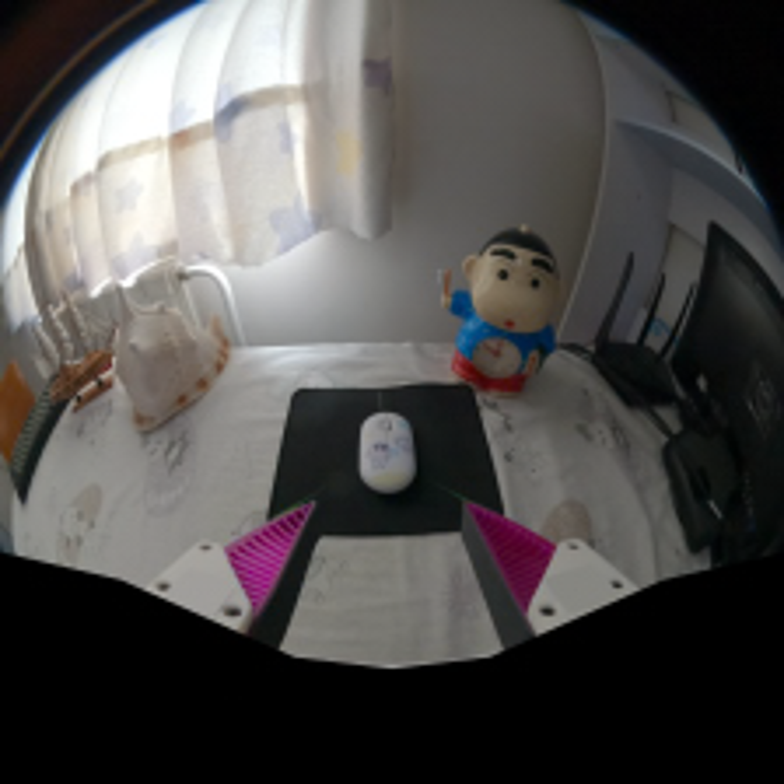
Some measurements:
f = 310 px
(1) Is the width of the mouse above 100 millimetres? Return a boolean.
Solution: False
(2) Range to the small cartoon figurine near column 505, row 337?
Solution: 351 millimetres.
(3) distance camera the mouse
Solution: Roughly 310 millimetres.
